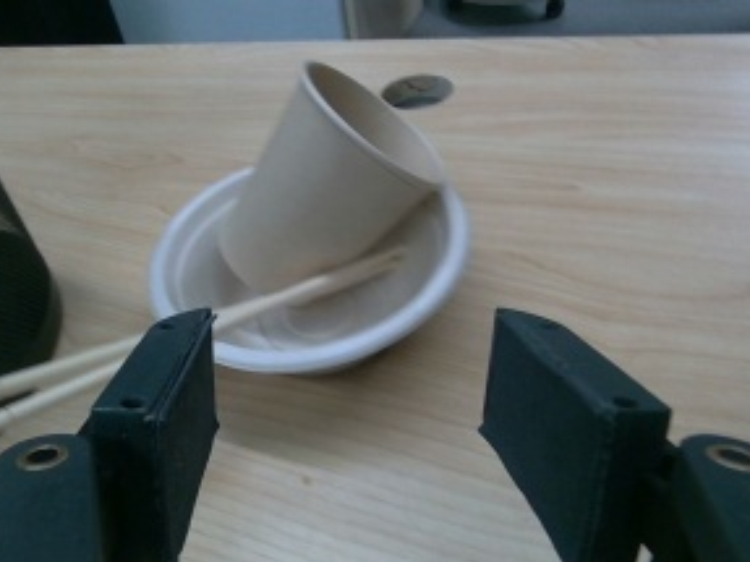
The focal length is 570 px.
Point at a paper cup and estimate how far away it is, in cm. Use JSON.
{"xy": [327, 168], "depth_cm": 21.4}
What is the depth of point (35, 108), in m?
0.517
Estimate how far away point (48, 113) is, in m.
0.502
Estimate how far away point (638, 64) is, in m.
0.372
